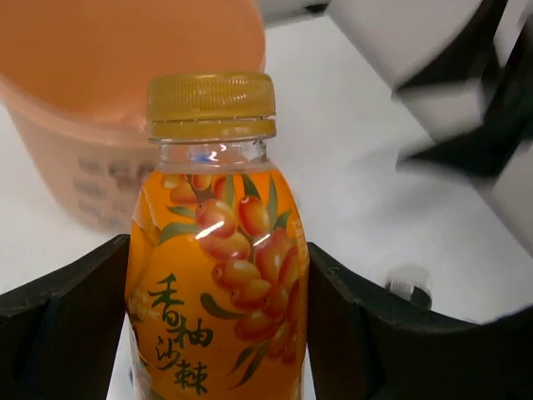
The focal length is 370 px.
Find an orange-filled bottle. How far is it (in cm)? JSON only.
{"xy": [218, 271], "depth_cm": 10.1}
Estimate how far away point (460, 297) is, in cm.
54.5
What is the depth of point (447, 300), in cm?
53.6
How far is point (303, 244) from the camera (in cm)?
12.0
